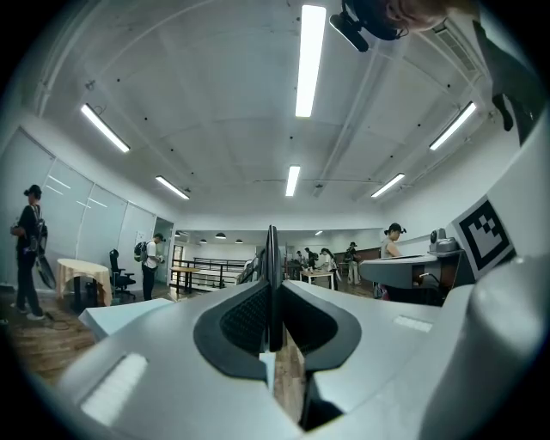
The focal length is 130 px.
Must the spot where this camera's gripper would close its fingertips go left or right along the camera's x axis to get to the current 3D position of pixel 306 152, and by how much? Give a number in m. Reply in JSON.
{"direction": "right", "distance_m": 0.751}

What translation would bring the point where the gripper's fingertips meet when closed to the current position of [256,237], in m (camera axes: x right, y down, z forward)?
(-0.779, 0.813, 5.374)

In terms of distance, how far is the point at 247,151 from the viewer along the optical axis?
9.455 ft

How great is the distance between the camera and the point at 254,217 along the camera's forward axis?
438.8 cm

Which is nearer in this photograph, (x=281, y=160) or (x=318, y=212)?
(x=281, y=160)

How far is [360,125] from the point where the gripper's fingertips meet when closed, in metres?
2.90

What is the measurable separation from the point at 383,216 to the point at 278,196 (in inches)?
173.19

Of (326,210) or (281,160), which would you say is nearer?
(281,160)

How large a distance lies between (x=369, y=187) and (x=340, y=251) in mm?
2986

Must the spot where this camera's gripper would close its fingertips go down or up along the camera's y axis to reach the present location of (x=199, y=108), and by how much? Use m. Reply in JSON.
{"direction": "up", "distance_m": 2.045}

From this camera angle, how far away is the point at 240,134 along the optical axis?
242.2 cm

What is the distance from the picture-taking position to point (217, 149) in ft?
9.01

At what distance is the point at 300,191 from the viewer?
14.988 ft

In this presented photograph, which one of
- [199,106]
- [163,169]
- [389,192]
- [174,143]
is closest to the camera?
[199,106]

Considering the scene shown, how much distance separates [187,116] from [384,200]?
6.68 m

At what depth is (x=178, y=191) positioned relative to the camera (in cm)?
281.8

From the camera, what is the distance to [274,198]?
4.59 meters

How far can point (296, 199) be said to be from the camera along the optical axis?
15.062 ft

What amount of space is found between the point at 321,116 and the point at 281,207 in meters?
3.04

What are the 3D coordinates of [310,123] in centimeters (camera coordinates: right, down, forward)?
(69.2, -180.7, 211.6)

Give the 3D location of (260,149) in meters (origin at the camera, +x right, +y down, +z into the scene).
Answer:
(-0.322, -1.596, 2.846)

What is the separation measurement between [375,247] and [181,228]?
26.145 ft

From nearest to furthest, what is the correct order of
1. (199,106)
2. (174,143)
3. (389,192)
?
(199,106) → (174,143) → (389,192)

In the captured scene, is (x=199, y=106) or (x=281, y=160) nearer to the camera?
(x=199, y=106)

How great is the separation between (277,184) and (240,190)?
136.0 cm

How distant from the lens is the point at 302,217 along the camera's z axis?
4.42m

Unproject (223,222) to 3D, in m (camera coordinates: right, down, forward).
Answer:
(-1.754, 0.162, 4.317)
